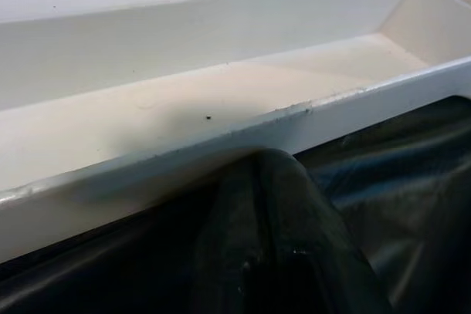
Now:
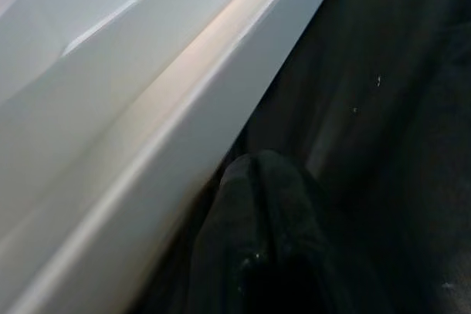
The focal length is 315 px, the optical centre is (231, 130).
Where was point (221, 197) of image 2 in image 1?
on the gripper
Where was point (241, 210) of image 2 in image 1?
on the gripper
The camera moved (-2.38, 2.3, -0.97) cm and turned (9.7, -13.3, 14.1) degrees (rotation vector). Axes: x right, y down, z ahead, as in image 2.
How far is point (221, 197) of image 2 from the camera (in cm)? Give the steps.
In image 1: it moves with the camera, so can't triangulate
Estimated depth: about 6.9 cm
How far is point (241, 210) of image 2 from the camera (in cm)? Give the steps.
In image 1: it moves with the camera, so can't triangulate
Estimated depth: about 6.4 cm
